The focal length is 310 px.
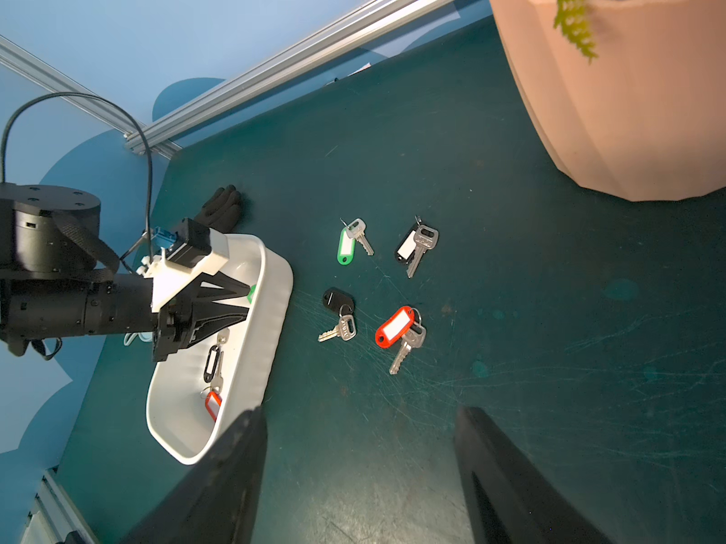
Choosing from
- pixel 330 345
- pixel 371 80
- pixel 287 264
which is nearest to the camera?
pixel 330 345

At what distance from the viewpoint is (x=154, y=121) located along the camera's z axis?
70.3 cm

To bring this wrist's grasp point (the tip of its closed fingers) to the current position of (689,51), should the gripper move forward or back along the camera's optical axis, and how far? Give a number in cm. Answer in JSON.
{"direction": "forward", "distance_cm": 2.5}

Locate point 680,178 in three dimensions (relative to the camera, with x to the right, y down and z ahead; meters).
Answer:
(0.201, -0.056, 0.199)

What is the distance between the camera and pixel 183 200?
0.68 meters

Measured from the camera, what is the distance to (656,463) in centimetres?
20.1

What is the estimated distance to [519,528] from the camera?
6.9cm

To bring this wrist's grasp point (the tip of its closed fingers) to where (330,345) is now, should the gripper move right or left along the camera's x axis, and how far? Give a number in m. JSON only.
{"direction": "left", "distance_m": 0.040}

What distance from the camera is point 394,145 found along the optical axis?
1.289ft

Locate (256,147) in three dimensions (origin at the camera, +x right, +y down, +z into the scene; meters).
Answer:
(-0.207, -0.226, 0.575)

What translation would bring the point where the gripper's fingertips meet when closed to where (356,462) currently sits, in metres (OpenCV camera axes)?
(-0.008, 0.122, 0.203)

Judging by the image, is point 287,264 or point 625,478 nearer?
point 625,478

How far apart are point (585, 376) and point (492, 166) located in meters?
0.19

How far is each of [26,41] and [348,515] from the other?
95.9 centimetres

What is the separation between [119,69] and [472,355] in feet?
2.71

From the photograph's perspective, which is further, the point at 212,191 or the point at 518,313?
the point at 212,191

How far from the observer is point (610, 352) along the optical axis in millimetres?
227

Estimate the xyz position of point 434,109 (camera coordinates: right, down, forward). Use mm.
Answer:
(88, -189, 375)

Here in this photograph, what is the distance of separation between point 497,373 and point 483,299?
0.06 metres

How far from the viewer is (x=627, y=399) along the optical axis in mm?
215

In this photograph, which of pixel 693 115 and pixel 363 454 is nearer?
pixel 693 115

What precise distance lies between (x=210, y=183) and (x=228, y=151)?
0.08 metres

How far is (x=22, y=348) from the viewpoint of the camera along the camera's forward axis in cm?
25.2

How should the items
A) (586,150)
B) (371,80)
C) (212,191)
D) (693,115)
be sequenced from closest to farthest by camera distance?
(693,115) → (586,150) → (371,80) → (212,191)

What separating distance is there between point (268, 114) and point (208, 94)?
0.432 feet

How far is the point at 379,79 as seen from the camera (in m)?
0.45

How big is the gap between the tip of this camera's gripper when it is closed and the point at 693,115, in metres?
0.20
